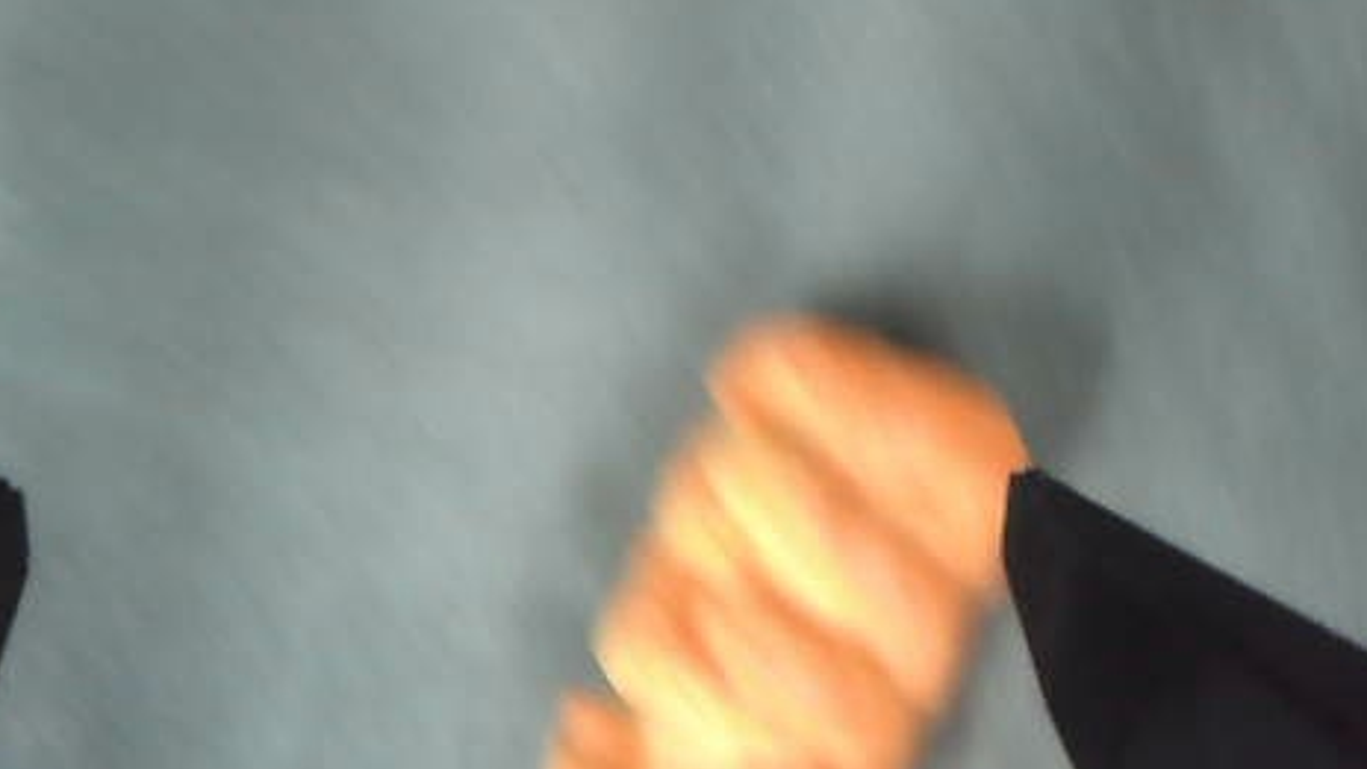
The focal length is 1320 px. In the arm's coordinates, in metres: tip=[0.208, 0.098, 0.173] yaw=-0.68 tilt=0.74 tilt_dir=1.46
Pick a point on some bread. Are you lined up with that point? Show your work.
Bread: pixel (799, 602)
Spot straight below the gripper: (821, 524)
Offset right in the picture ≈ -0.005 m
Offset up in the picture ≈ -0.013 m
Picture right, in the arm's axes = (cos(yaw), sin(yaw)) = (cos(-0.68), sin(-0.68)) = (0.778, -0.629)
Picture up, in the arm's axes = (-sin(yaw), cos(yaw)) = (0.629, 0.778)
Move = offset right × picture right + offset up × picture up = -0.005 × (0.778, -0.629) + (-0.013) × (0.629, 0.778) = (-0.012, -0.007) m
Target = tip + move = (0.208, 0.098) + (-0.012, -0.007) = (0.196, 0.091) m
Length of the move = √((-0.012)² + (-0.007)²) = 0.014 m
Lined up (within 0.02 m)? 0.014 < 0.02, so yes
